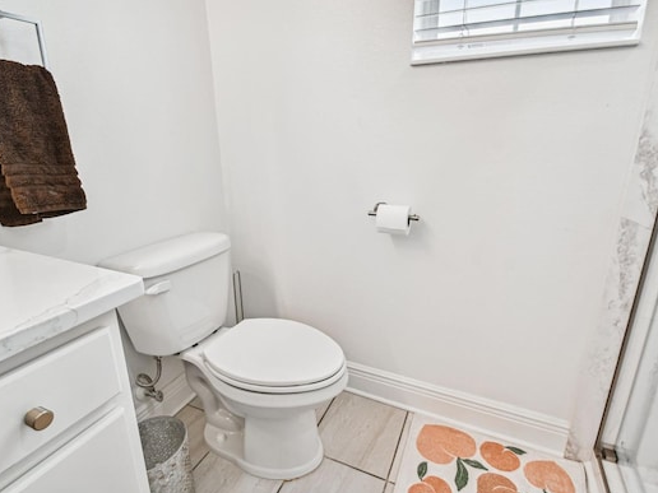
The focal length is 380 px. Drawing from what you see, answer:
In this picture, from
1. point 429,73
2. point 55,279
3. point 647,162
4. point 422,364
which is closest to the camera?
point 55,279

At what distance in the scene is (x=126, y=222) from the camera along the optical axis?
4.14 ft

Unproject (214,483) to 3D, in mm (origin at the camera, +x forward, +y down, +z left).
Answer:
(1284, 798, 384)

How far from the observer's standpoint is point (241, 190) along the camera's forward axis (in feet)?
5.35

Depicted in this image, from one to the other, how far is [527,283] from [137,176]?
136 cm

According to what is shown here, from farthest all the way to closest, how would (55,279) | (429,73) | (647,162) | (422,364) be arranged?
(422,364) → (429,73) → (647,162) → (55,279)

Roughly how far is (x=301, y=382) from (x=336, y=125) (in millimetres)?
891

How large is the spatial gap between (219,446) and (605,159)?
158cm

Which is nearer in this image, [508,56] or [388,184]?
[508,56]

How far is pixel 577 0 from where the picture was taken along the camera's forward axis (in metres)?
1.01

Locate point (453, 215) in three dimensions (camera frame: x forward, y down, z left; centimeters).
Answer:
(129, -11, -43)

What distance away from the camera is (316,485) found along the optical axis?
126cm

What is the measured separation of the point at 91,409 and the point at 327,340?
77 centimetres

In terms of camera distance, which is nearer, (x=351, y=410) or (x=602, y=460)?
(x=602, y=460)

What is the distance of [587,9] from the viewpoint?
3.31 ft

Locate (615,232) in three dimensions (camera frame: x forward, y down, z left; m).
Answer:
(1.10, -0.04, -0.84)

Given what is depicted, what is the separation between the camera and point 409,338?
4.89ft

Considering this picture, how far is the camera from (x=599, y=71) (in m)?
1.01

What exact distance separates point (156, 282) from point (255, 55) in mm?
917

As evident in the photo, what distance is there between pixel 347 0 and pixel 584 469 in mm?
1784

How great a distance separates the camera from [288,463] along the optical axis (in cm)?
128

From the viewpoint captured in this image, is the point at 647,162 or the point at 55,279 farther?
the point at 647,162

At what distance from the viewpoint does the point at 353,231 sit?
1.46 meters
